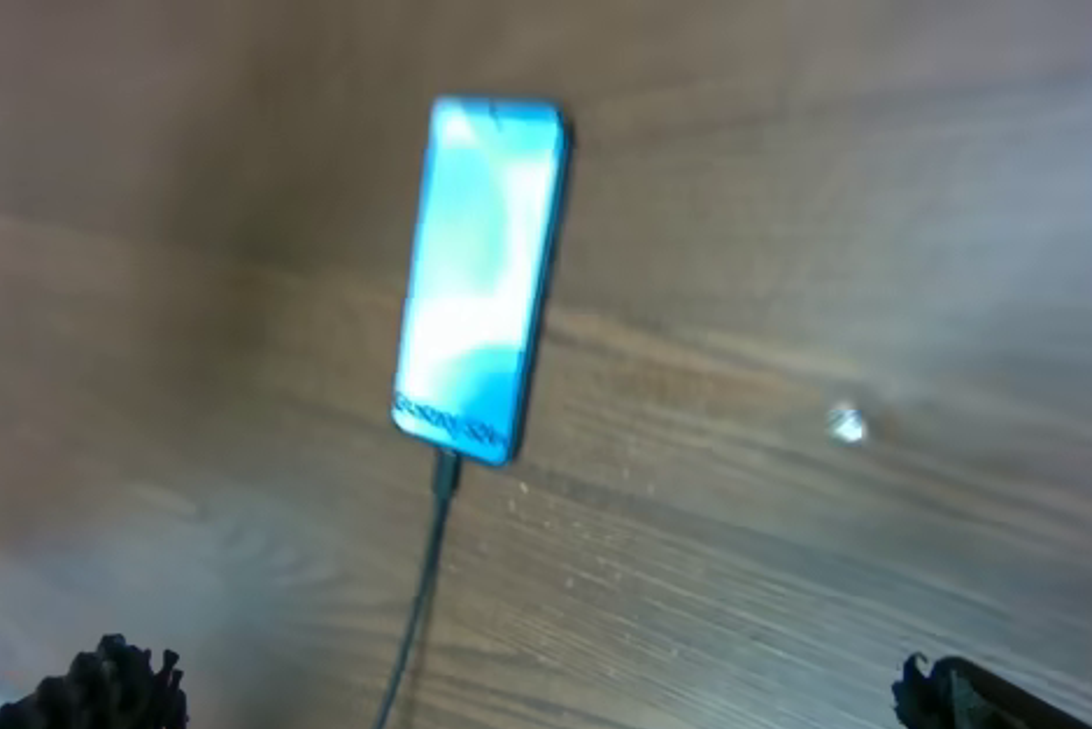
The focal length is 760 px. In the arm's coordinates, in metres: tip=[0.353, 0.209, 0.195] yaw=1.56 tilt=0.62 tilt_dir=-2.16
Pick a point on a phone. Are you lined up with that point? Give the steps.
Phone: at (499, 138)
Going straight down, the gripper lands at: (857, 461)
Offset right in the image ≈ -0.156 m
Offset up in the image ≈ 0.132 m
Image right, in the arm's axes = (cos(yaw), sin(yaw)) = (cos(1.56), sin(1.56)) = (0.011, 1.000)
Image up, in the arm's axes = (-sin(yaw), cos(yaw)) = (-1.000, 0.011)
Move = offset right × image right + offset up × image up = -0.156 × (0.011, 1.000) + 0.132 × (-1.000, 0.011) = (-0.134, -0.155) m
New position = tip + move = (0.353, 0.209) + (-0.134, -0.155) = (0.219, 0.054) m
Length of the move = √((-0.134)² + (-0.155)²) = 0.205 m
Lined up (within 0.02 m)? 0.205 ≥ 0.02, so no
